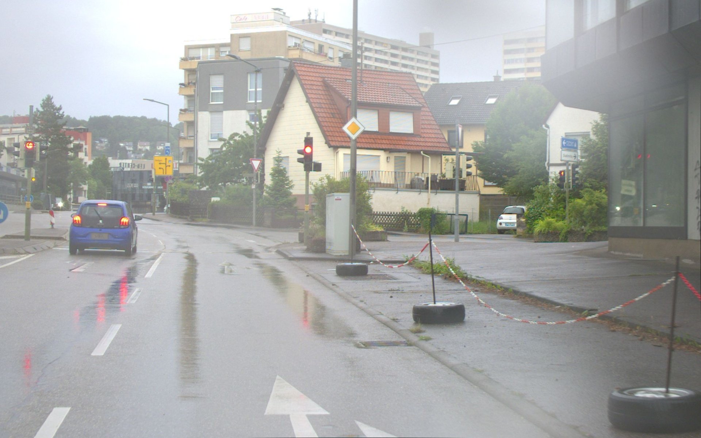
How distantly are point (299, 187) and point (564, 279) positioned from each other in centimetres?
4627

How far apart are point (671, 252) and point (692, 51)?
5.05 metres

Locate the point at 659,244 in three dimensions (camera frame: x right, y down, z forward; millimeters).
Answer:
(6194, 592, 24864)

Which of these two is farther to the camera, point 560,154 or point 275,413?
point 560,154

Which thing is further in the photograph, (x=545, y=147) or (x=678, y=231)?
(x=545, y=147)

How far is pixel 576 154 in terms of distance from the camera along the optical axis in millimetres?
54487

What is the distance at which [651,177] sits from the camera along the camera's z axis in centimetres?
2546

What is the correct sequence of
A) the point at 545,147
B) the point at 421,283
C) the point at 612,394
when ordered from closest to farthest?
the point at 612,394, the point at 421,283, the point at 545,147

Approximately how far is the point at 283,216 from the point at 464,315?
5068cm

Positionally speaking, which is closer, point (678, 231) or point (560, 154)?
point (678, 231)

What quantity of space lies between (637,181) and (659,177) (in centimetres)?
106

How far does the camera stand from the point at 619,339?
12.9 meters

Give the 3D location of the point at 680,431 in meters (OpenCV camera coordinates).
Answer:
(2.00, 1.30, 7.54)

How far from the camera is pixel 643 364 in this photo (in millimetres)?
11018

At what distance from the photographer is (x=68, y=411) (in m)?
8.68

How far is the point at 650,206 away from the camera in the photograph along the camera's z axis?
83.4 feet

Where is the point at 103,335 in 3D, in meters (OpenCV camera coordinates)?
(-2.57, 1.26, 13.12)

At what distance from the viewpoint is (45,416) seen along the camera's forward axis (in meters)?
8.49

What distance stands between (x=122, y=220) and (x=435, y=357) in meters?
21.4

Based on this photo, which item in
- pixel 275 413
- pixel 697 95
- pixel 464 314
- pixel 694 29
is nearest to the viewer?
pixel 275 413

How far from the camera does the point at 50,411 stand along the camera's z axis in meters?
8.72

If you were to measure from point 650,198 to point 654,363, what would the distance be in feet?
49.1

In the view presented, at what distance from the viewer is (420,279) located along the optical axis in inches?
883
